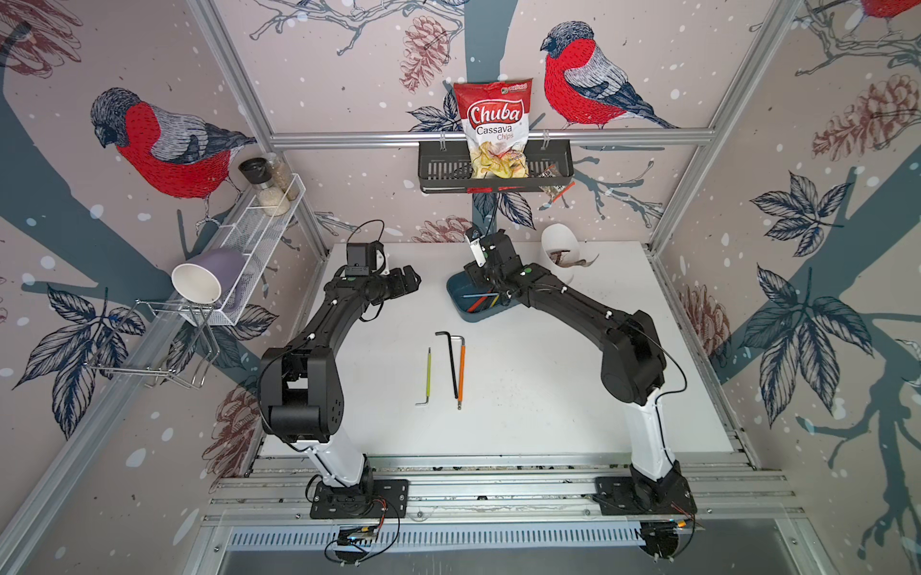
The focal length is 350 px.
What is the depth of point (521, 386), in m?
0.915
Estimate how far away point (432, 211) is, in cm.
118.5
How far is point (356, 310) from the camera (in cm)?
63.7
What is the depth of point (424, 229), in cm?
123.6
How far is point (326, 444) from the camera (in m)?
0.512
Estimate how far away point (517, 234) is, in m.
1.252
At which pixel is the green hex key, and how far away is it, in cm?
(430, 358), 96.4 cm
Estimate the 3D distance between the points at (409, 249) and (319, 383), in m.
0.819
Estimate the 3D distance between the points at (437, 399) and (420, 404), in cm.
4.3
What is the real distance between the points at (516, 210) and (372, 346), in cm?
64.2
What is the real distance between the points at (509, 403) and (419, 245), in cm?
65.2
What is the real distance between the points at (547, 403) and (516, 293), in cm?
36.8
